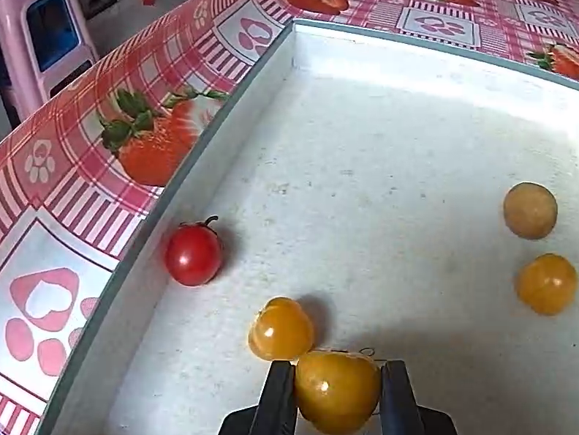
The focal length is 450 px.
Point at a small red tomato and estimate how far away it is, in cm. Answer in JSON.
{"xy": [194, 255], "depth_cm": 16.0}
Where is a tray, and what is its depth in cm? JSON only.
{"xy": [360, 162], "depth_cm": 22.6}
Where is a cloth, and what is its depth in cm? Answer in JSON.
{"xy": [47, 215], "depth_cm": 16.0}
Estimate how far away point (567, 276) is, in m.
0.163
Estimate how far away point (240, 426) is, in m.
0.094
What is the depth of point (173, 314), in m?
0.162
